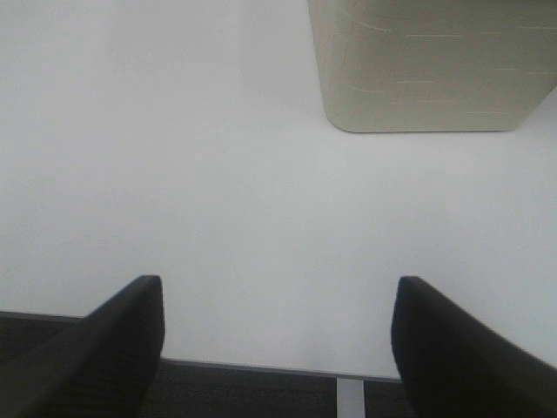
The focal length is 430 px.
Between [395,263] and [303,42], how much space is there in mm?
283

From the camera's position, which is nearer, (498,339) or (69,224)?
(498,339)

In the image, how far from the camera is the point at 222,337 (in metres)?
0.334

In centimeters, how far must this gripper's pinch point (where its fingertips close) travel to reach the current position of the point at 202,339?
23.5

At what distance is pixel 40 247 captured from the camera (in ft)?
1.194

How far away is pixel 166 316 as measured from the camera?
0.343 m

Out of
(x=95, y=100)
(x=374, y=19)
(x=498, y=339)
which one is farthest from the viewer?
(x=95, y=100)

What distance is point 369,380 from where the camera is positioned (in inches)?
12.87

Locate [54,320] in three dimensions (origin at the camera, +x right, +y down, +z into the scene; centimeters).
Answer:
(-17.5, 9.9, 34.4)

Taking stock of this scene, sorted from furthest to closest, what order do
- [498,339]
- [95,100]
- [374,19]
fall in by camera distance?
1. [95,100]
2. [374,19]
3. [498,339]

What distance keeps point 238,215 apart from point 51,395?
326 millimetres

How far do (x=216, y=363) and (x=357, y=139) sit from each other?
24.9cm

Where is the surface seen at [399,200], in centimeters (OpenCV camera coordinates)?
(11.3, 0.6, 40.6)

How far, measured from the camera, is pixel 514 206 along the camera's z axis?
406mm

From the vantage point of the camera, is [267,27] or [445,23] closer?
[445,23]

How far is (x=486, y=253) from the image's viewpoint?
1.244ft

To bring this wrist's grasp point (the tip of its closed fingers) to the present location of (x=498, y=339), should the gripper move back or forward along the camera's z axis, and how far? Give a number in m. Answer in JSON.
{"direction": "back", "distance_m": 0.034}

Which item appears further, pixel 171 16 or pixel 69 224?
pixel 171 16

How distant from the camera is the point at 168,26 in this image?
508 mm

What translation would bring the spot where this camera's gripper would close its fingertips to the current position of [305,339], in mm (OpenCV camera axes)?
(20, 80, 216)

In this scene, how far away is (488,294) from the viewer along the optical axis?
35.9 centimetres

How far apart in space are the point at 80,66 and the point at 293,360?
37.2 centimetres

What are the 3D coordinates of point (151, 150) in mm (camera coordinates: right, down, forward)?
(-122, -42, 419)

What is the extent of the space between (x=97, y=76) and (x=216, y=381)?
0.330 m

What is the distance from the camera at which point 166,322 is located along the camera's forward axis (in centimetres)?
34.0

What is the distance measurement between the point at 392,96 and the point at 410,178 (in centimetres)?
8.2

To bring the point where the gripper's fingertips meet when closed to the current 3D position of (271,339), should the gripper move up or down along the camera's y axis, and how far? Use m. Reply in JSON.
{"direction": "down", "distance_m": 0.080}
